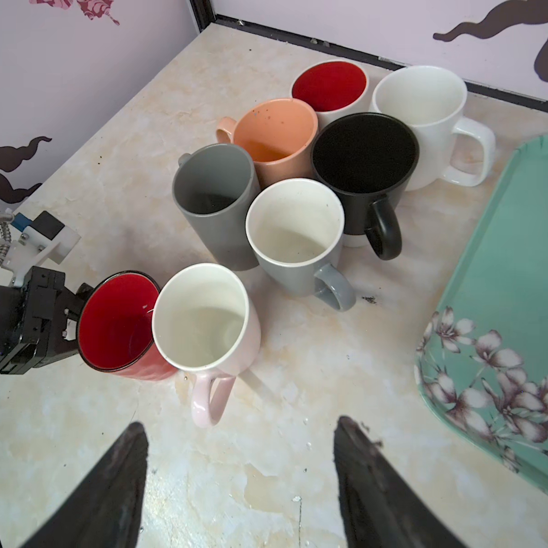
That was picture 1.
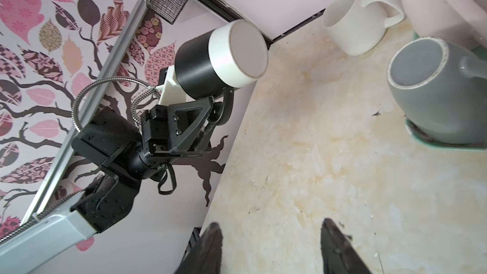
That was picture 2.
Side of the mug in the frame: right.
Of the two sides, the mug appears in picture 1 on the right.
